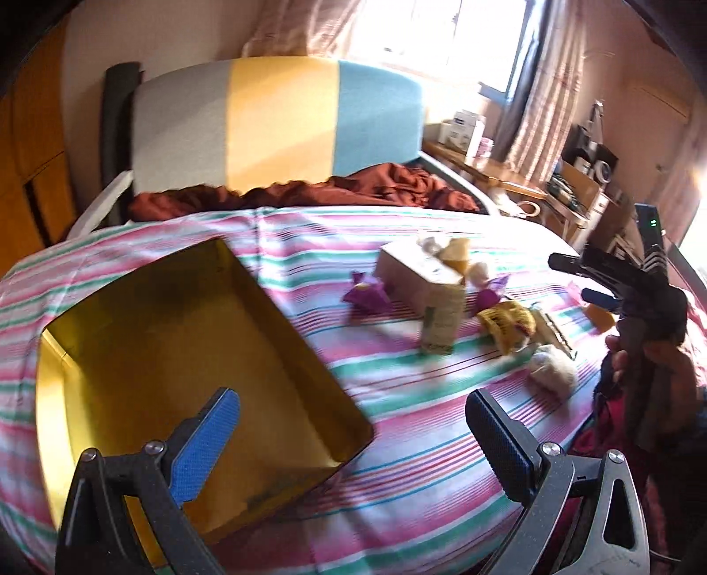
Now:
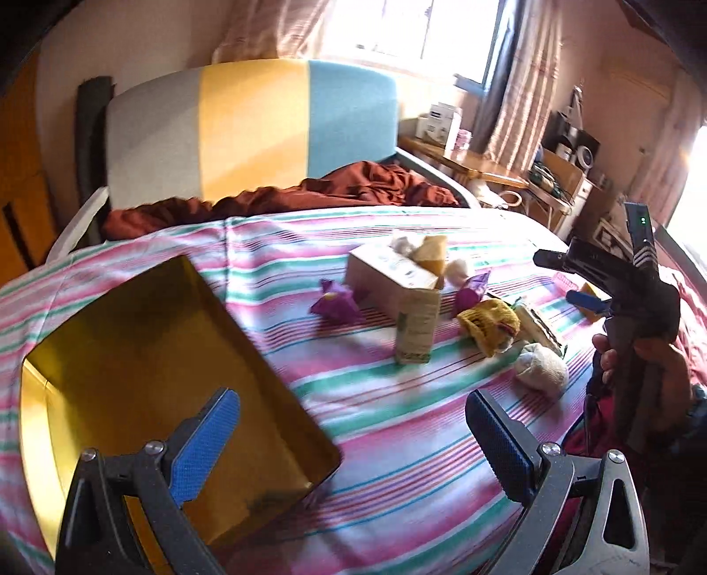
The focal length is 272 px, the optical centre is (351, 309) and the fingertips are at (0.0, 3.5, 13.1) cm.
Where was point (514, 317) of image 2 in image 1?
[530, 319]
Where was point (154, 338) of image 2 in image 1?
[181, 318]
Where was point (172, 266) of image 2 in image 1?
[204, 249]
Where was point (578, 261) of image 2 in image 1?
[590, 268]
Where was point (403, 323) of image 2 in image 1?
[430, 316]
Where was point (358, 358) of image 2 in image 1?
[386, 346]
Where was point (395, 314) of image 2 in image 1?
[422, 308]
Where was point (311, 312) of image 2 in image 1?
[343, 300]
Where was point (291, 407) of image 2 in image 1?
[325, 387]
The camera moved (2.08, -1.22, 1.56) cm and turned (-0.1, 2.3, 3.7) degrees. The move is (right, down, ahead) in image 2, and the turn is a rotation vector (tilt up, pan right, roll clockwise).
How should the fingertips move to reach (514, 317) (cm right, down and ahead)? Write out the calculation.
In image 1: (530, 319)
Lens distortion: too large to triangulate
Estimated depth ~ 28.3 cm
Right of the camera ~ 19.4 cm
Down from the camera ~ 1.0 cm
Offset = (right, down, depth) - fingertips = (19.4, 1.0, 28.3) - (0.0, 3.5, 13.1) = (19.4, -2.5, 15.2) cm
Between the fingers? no
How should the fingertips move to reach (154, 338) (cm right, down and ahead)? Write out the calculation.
In image 1: (181, 318)
Lens distortion: too large to triangulate
Estimated depth ~ 24.8 cm
Right of the camera ~ -22.4 cm
Down from the camera ~ 3.3 cm
Offset = (right, down, depth) - fingertips = (-22.4, 3.3, 24.8) - (0.0, 3.5, 13.1) = (-22.4, -0.2, 11.7) cm
Between the fingers? no
